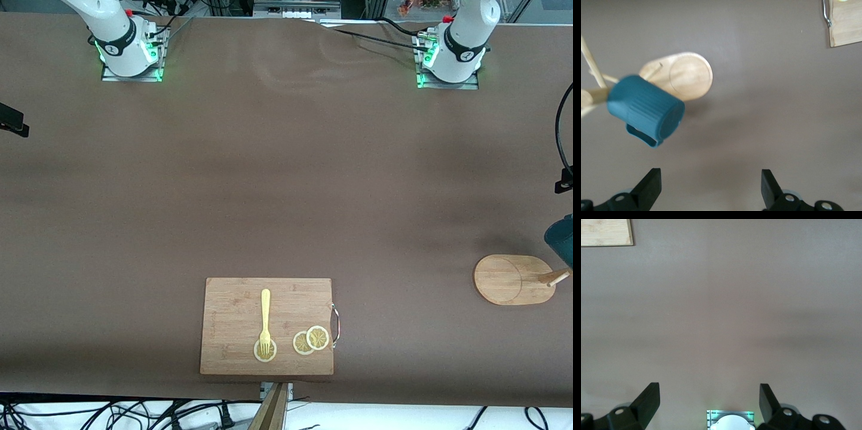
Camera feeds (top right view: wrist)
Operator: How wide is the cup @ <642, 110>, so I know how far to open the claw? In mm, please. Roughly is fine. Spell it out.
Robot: one hundred seventeen millimetres
